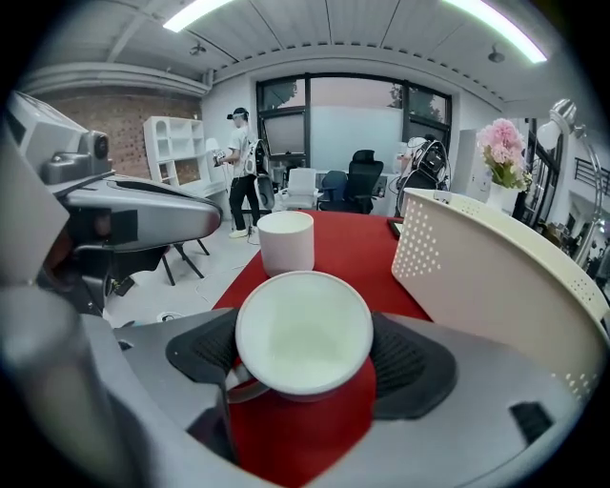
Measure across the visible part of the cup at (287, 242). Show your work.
Physical span ≈ 7.4 cm
Edge pixels: (260, 246), (313, 239)
Span in pixels = sqrt((313 - 260)^2 + (246 - 239)^2) = 53 px
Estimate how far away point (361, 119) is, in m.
1.913
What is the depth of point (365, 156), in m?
1.535
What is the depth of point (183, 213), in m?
0.075
